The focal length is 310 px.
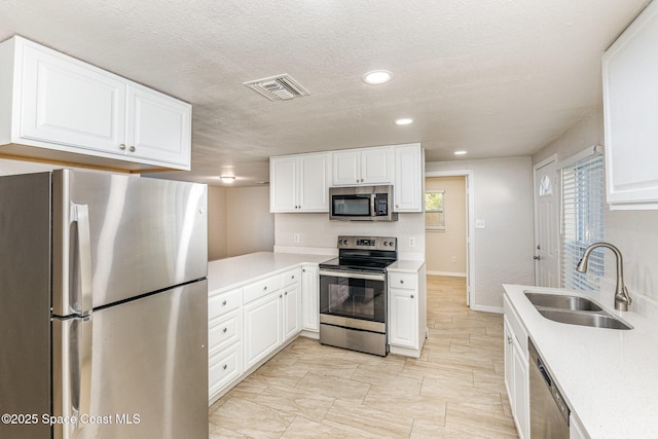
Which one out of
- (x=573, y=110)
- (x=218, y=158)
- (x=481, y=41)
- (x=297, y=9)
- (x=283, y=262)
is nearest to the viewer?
(x=297, y=9)

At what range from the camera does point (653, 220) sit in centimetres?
170

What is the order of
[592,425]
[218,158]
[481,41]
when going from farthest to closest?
[218,158] → [481,41] → [592,425]

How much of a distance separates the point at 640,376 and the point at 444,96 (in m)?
1.68

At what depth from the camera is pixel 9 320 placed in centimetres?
125

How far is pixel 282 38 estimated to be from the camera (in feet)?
4.43

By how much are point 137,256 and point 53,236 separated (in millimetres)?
309

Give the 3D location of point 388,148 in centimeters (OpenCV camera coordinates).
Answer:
(66, -79, 345)

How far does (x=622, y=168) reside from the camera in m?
1.36

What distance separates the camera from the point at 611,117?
4.73 feet

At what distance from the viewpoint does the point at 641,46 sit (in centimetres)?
120

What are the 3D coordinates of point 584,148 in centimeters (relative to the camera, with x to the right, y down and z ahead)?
(210, -58, 255)

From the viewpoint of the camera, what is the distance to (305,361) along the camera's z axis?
3053 millimetres

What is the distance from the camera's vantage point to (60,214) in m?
1.16

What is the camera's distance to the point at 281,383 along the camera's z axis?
264 cm

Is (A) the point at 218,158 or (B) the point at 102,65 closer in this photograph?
(B) the point at 102,65

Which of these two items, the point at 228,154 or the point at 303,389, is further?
the point at 228,154

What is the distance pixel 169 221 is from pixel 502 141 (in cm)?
329

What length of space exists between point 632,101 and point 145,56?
2152mm

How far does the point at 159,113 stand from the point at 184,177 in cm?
469

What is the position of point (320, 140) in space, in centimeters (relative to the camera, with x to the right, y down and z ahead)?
(-9, -81, 319)

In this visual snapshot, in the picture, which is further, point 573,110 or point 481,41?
point 573,110

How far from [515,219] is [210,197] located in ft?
22.4
